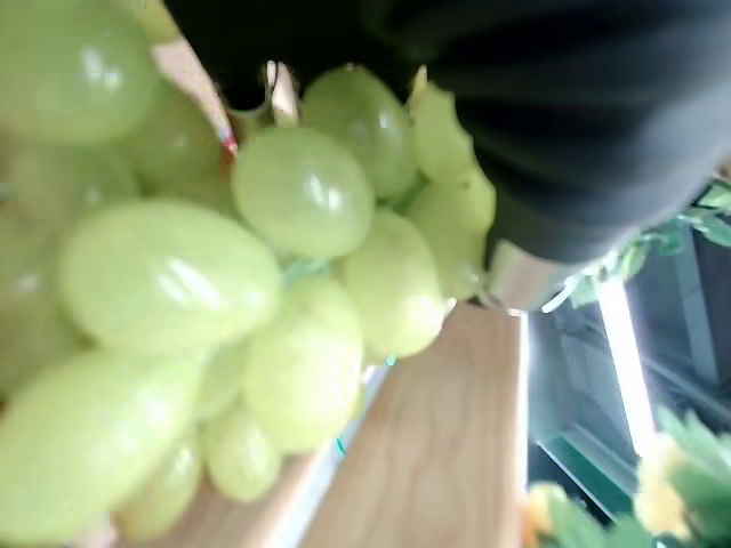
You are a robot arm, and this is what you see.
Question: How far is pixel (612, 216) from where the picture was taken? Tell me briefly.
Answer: 6.3 cm.

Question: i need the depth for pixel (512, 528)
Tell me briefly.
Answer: About 7.6 cm.

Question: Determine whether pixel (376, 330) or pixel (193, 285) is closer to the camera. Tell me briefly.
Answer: Pixel (193, 285), I think.

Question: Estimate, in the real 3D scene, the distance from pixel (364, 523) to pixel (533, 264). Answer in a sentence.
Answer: The distance is about 6.7 cm.

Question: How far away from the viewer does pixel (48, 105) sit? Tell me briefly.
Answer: About 6.9 cm.

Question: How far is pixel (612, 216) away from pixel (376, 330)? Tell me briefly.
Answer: About 5.6 cm.

